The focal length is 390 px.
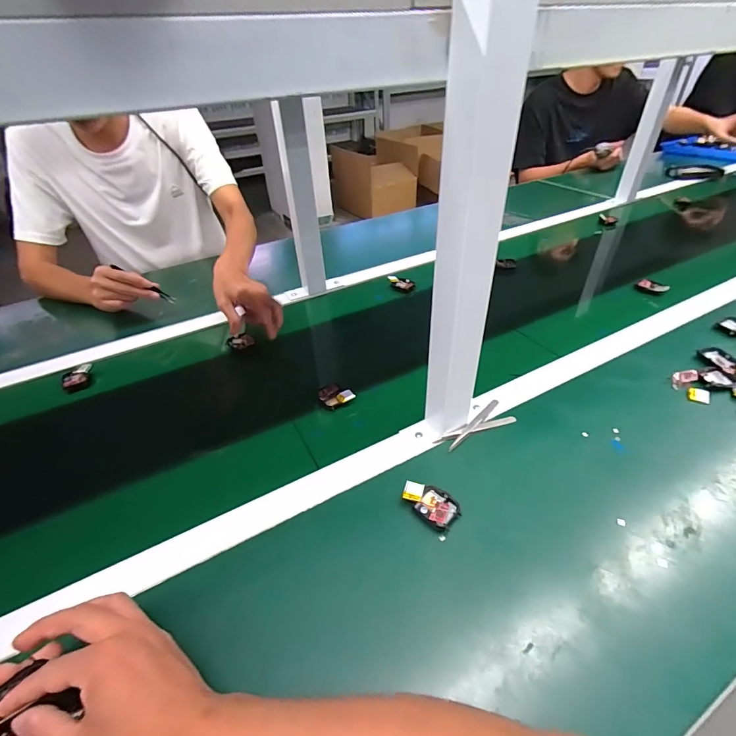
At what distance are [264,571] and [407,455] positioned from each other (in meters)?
0.201

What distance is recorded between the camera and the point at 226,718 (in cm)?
24.5

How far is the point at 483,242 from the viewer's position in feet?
1.110

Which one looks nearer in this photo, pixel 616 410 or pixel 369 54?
pixel 369 54

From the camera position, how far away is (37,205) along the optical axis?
77.6 centimetres

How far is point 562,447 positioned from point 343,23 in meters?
0.476

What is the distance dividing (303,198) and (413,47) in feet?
1.429

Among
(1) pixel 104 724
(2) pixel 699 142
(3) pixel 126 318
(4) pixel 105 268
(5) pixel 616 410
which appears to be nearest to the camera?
(1) pixel 104 724

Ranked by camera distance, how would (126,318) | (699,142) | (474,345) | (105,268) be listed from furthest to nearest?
(699,142) → (126,318) → (105,268) → (474,345)

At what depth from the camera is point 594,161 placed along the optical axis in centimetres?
129.4

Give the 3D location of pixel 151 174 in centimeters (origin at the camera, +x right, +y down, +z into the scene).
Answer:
(-46.7, -41.6, 83.8)

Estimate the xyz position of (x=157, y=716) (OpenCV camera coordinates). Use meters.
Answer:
(-0.131, 0.218, 0.243)

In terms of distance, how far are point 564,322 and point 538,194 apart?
0.797 m

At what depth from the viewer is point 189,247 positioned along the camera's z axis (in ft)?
3.092

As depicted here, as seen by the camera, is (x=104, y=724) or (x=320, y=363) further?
(x=320, y=363)

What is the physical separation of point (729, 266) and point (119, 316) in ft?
4.268

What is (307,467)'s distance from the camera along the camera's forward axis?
465 mm

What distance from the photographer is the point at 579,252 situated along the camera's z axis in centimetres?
167.2

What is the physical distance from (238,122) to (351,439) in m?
1.671

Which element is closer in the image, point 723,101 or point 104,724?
point 104,724

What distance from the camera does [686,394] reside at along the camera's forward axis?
1.698ft

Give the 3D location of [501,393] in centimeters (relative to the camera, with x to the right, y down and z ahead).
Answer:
(18.5, 3.5, 53.9)

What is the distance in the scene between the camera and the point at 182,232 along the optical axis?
3.009 feet
